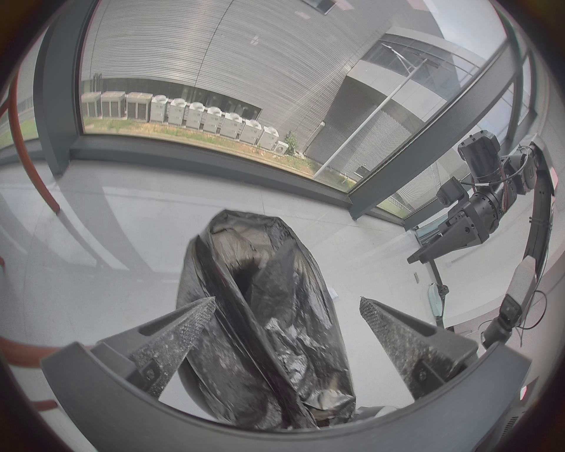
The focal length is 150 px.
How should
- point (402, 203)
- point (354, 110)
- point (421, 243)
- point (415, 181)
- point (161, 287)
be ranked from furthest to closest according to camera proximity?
point (421, 243) > point (402, 203) > point (415, 181) > point (354, 110) > point (161, 287)

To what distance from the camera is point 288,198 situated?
0.70 meters

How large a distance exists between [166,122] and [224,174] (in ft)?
0.92

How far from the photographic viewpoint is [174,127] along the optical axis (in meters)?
0.39

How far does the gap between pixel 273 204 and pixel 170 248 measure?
0.41 meters

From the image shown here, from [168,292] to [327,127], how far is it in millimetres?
759

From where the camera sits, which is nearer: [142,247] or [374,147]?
[142,247]

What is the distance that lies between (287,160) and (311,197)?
0.24 metres

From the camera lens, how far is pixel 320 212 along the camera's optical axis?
784 mm

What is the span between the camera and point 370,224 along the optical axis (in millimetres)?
1097

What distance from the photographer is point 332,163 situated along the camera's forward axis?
0.72 meters

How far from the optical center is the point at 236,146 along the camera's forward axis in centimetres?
53.3

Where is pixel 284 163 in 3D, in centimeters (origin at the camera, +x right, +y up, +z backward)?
(1.3, 28.2, -65.9)

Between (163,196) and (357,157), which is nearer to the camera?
(163,196)

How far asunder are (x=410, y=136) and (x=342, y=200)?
0.55 metres

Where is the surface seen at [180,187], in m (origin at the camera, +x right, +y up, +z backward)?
(-0.335, 0.127, -0.441)

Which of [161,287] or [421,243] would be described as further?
[421,243]

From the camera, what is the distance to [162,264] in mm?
313

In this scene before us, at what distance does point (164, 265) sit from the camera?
31.6cm

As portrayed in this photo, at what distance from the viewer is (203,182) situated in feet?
1.64

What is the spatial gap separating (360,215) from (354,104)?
67.0cm

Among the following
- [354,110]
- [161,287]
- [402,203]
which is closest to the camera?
[161,287]

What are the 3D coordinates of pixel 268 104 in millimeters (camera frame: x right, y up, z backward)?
(-44, 399, -423)
